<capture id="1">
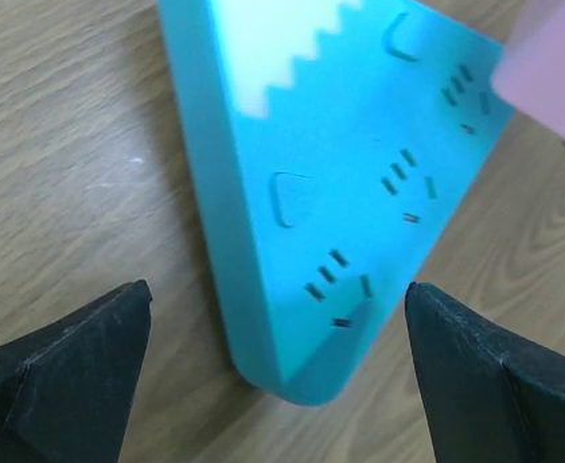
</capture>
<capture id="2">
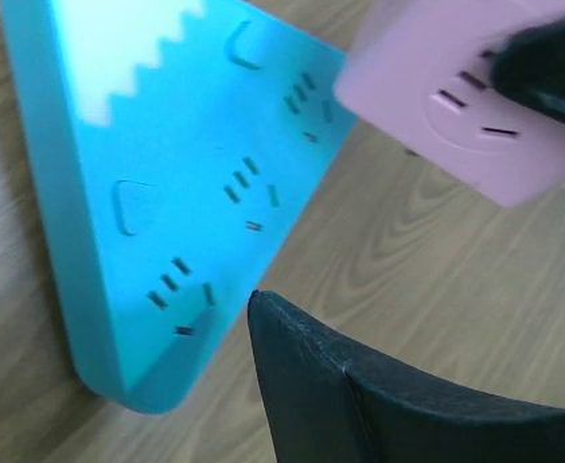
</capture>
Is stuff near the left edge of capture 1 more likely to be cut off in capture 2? Yes.
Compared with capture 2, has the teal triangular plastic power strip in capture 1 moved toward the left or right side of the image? Right.
